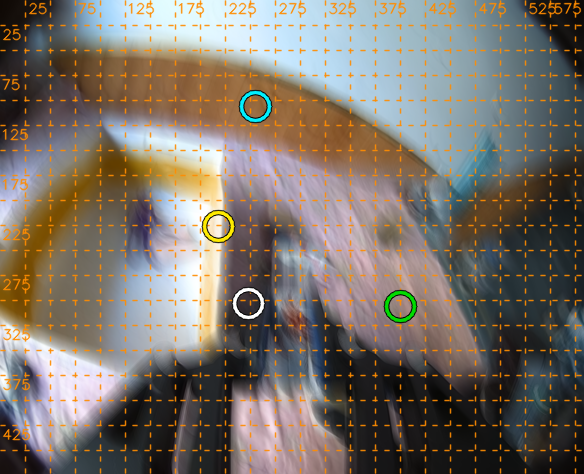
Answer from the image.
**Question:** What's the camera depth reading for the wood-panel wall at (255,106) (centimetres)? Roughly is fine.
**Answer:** The depth is 56 cm.

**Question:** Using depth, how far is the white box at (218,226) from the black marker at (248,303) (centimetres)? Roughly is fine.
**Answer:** approx 12 cm

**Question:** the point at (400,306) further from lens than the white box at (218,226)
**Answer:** yep

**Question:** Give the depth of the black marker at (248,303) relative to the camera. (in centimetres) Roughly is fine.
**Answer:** That's 28 cm.

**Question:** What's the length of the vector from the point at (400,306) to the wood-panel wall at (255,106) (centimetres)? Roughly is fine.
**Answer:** That's roughly 64 cm.

